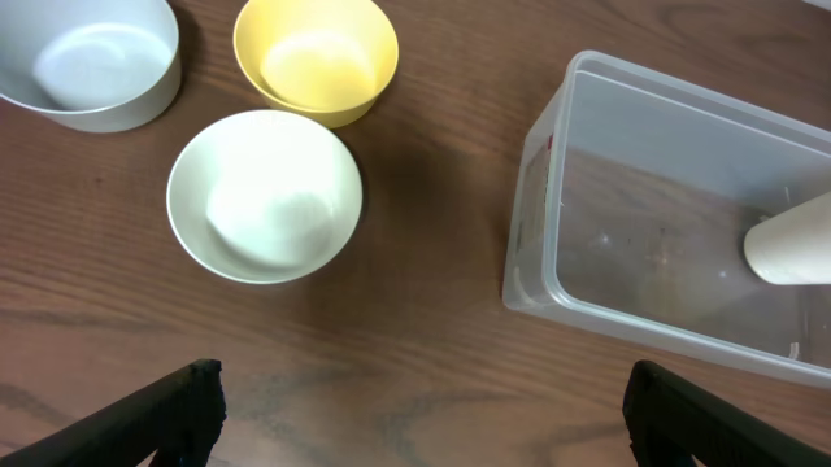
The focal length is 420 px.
* **jaw alignment to the yellow bowl at (316, 46):** Left 3.4 in, up 2.3 in.
* **which closer to hand, the white cup at (788, 240) or the white bowl at (264, 186):** The white bowl.
* **remaining stroke from the gripper tips to the yellow bowl at (316, 46):** 12.7 in.
